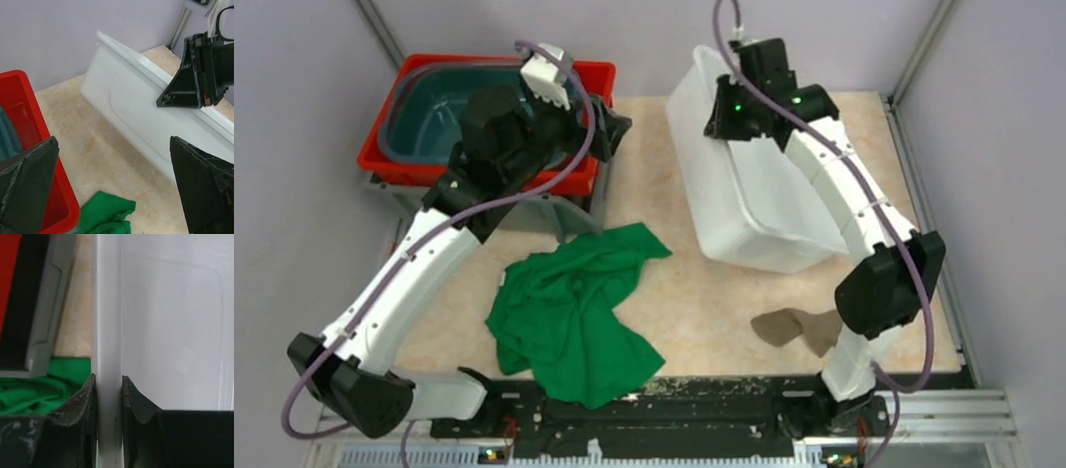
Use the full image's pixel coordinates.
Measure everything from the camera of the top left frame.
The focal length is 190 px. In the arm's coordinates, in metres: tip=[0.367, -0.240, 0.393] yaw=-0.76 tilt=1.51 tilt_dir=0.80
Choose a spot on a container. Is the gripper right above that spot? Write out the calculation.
Container: pixel (140, 112)
Going straight down, the gripper lands at: (97, 217)
Offset right in the picture: about 0.065 m
Offset up in the picture: about 0.147 m
Picture right, in the arm's axes = (cos(yaw), sin(yaw)) = (cos(-0.76), sin(-0.76)) = (0.725, -0.689)
Picture up, in the arm's axes = (-sin(yaw), cos(yaw)) = (0.689, 0.725)
Move = offset right * picture right + offset up * picture up = 0.065 * (0.725, -0.689) + 0.147 * (0.689, 0.725) = (0.148, 0.062) m
New position = tip + move = (0.367, -0.240) + (0.148, 0.062) = (0.515, -0.178) m
Distance to move = sqrt(0.148^2 + 0.062^2) = 0.160 m
Lined up (within 0.02 m)? 0.160 >= 0.02, so no
